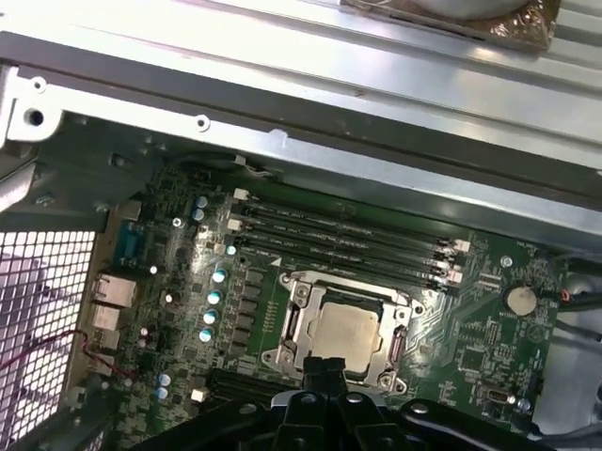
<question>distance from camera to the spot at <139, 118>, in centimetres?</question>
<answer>10.9</answer>
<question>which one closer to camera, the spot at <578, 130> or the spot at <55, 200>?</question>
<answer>spot at <55, 200></answer>
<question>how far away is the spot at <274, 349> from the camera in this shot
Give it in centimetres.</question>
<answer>25.6</answer>
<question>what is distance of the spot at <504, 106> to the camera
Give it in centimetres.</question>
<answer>27.8</answer>
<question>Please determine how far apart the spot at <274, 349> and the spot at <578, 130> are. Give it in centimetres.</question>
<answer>27.7</answer>
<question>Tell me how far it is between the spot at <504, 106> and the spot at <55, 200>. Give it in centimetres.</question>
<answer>29.6</answer>
